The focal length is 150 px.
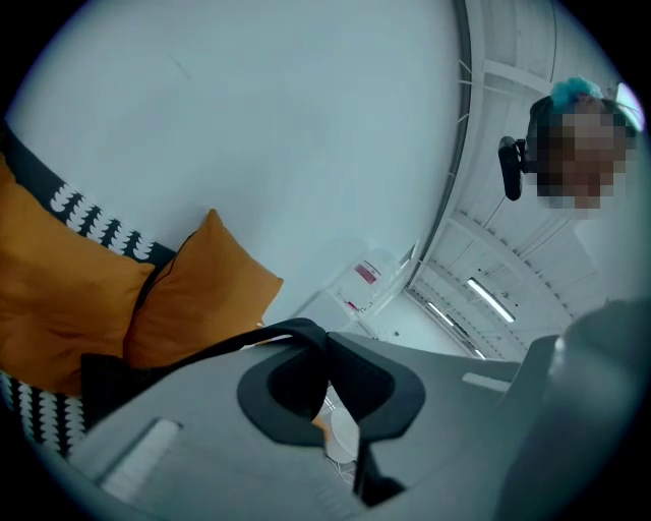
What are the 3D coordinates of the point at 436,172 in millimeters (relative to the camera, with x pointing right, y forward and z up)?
(1118, 1200, 853)

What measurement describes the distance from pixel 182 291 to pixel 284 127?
535 mm

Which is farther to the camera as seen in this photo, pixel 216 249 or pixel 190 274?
pixel 216 249

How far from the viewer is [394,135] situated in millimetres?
622

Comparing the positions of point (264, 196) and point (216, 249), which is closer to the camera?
point (216, 249)

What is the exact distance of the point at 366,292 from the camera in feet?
3.368

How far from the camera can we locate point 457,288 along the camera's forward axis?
114.74 inches

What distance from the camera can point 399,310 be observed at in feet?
16.853

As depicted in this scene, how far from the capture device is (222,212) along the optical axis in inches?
16.24

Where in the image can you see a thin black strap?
[193, 356]

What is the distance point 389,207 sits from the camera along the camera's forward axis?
1.025m

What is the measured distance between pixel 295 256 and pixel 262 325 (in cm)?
36.8

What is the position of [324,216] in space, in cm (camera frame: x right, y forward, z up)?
(0.6, 70.2, 19.8)

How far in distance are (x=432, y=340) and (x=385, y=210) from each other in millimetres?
5632

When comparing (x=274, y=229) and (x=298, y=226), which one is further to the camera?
(x=298, y=226)

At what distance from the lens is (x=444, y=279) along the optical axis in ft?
10.266

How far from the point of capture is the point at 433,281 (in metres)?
3.904

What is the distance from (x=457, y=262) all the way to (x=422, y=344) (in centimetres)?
343.6
